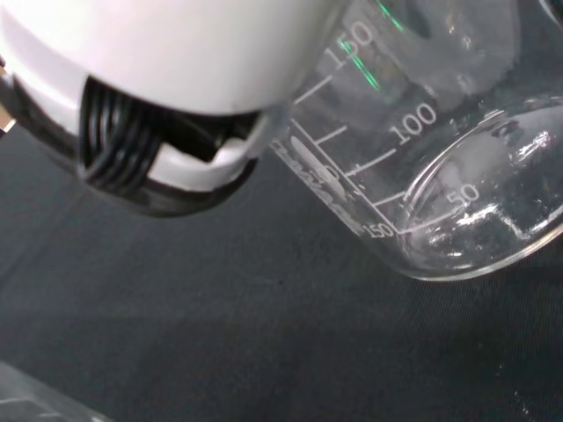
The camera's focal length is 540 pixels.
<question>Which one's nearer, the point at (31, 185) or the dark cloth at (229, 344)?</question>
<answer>The dark cloth at (229, 344).</answer>
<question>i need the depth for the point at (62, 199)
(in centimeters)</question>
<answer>38.5 cm or so.</answer>
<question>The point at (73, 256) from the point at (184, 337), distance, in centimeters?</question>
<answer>Estimated: 13.2 cm.</answer>
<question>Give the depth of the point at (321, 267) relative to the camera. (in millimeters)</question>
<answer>I'd estimate 204 mm.</answer>
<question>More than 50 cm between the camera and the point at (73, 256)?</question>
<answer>nope</answer>
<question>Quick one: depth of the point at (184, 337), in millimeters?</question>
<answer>The point at (184, 337) sits about 220 mm away.</answer>
